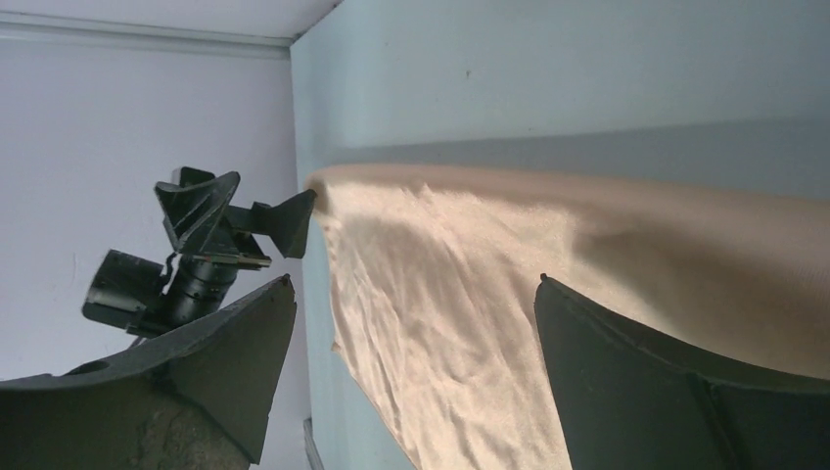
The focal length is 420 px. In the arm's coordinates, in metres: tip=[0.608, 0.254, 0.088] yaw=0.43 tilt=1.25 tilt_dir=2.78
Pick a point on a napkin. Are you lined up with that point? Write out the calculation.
Napkin: at (489, 294)
Spot straight below the gripper: (555, 265)
Gap right in the image ≈ -0.049 m
Gap up in the image ≈ -0.026 m
Image right, in the arm's axes = (cos(yaw), sin(yaw)) = (cos(0.43), sin(0.43)) = (0.909, 0.417)
Image up, in the arm's axes = (-sin(yaw), cos(yaw)) = (-0.417, 0.909)
Move = gap right × image right + gap up × image up = -0.049 × (0.909, 0.417) + (-0.026) × (-0.417, 0.909) = (-0.034, -0.044) m
Goal = tip + move = (0.608, 0.254) + (-0.034, -0.044) = (0.574, 0.210) m
Length of the move = √((-0.034)² + (-0.044)²) = 0.056 m
Lined up (within 0.02 m)? 0.056 ≥ 0.02, so no
